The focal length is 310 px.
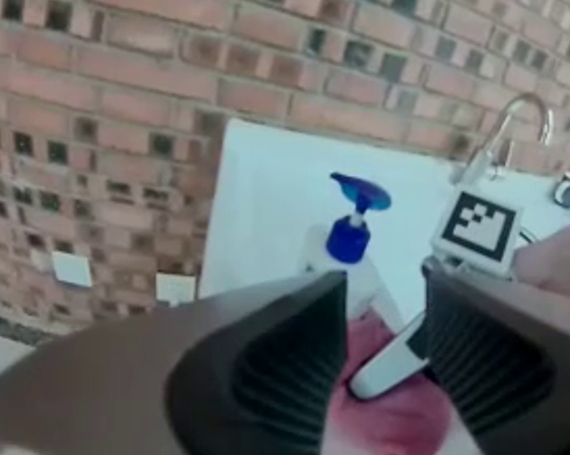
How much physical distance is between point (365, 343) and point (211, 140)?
0.44 m

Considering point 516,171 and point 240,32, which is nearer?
point 240,32

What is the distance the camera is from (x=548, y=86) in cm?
52.7

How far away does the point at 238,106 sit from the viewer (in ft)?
1.73

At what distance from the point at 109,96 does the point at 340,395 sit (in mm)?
544

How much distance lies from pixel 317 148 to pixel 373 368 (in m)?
0.41

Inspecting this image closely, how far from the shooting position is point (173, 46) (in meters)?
0.45

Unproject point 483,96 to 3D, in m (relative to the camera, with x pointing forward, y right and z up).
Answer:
(0.537, 0.420, 0.266)

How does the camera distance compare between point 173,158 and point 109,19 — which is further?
point 173,158

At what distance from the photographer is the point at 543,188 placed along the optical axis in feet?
2.25

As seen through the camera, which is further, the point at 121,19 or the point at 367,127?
the point at 367,127

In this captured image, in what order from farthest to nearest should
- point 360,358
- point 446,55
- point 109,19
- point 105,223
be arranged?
point 105,223, point 446,55, point 109,19, point 360,358

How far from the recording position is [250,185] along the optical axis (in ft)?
1.56

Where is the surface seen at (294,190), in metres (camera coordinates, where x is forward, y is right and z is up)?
(0.499, 0.014, 0.057)

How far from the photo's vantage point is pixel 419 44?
46.1cm

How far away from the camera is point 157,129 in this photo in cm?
54.4

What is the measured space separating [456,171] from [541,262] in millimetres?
480

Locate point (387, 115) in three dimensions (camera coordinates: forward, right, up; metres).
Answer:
(0.554, 0.194, 0.212)

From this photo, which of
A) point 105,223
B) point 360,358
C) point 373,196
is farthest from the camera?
point 105,223

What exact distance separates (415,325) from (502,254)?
0.275 feet

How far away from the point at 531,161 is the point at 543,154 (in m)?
0.05

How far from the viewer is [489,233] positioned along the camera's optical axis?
21.3cm

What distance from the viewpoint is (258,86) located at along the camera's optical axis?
503mm
